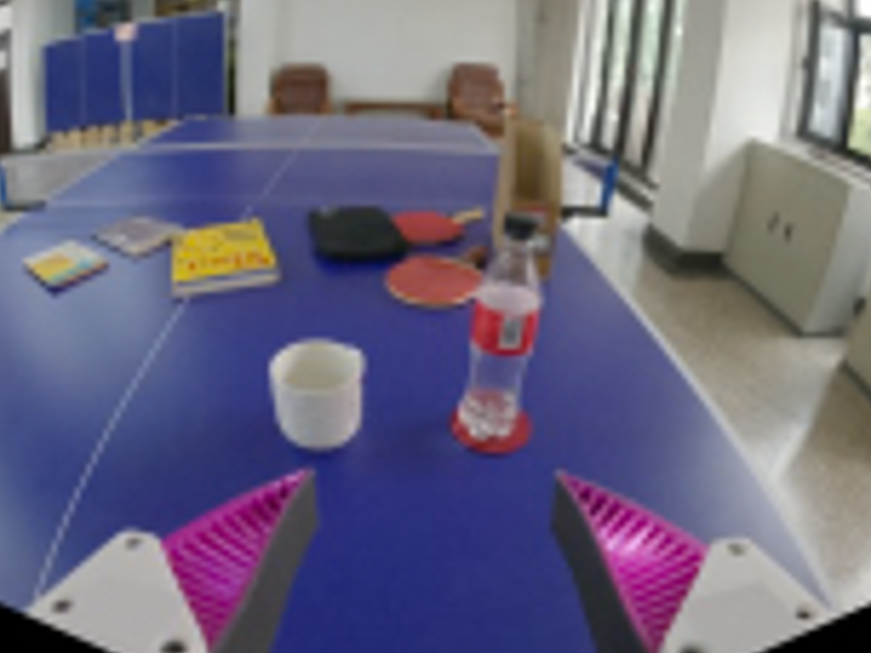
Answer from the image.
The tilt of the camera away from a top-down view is 58 degrees.
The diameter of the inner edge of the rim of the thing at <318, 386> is 7.9 centimetres.
